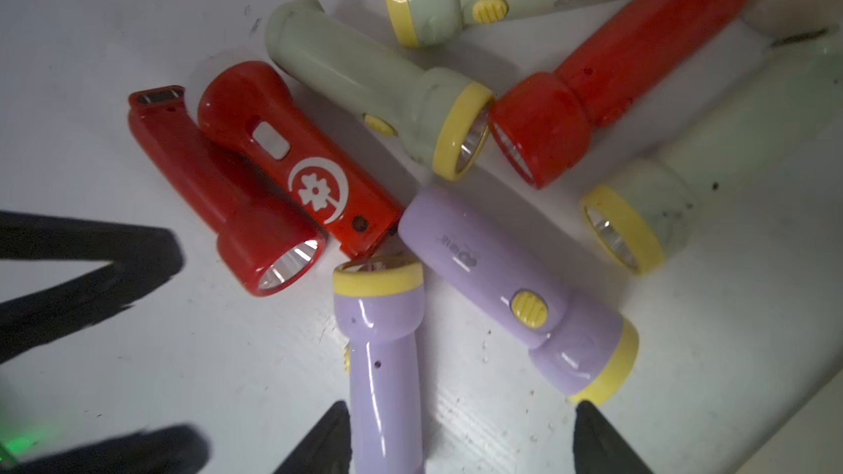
Report the horizontal and vertical correction that brings the gripper in line with the red flashlight at (546, 117). Give it in m. Format: JSON Count right and up as positive. Answer: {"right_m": 0.034, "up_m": 0.063}
Along the approach axis only, how far from the fingertips to the lilac flashlight at (580, 339), in m? Format: JSON Answer: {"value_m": 0.047}
Looking at the image, how far left or right of the fingertips is the lilac flashlight at (580, 339), in m? Format: JSON Count right as positive. Answer: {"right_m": 0.050}
If we only count the gripper's forward direction, how far is the red flashlight at (546, 117) from the fingertips, in m? Format: JSON Answer: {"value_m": 0.084}
